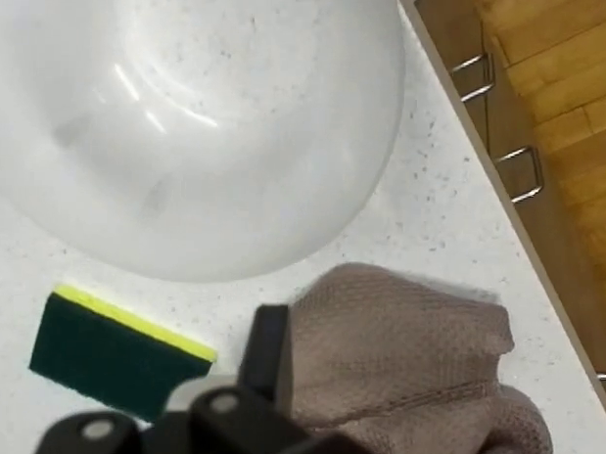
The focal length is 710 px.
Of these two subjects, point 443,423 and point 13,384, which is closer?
point 443,423

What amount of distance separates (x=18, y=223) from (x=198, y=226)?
0.14 meters

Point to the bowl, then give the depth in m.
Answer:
[38, 158], 0.373 m

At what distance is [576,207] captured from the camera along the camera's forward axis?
129.6 cm

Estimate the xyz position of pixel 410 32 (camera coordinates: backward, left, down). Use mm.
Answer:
(-350, -53, -95)

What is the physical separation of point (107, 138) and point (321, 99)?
0.11 meters

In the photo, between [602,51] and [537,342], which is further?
[602,51]

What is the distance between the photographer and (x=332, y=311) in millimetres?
399

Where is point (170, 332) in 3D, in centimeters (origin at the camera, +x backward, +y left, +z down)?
(-46.8, 8.5, 6.9)

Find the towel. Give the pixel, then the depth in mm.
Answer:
(401, 355), 391 mm

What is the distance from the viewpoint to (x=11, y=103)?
366 mm

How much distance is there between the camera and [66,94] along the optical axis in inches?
14.59

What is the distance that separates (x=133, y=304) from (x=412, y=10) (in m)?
0.25

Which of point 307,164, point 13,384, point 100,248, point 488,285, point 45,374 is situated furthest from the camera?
point 13,384

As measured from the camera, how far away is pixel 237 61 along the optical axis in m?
0.37

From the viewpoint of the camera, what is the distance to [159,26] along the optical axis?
0.37 meters

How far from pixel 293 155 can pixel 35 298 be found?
22.2 cm

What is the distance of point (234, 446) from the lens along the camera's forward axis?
10.0 cm

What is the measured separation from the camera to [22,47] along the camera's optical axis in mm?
358
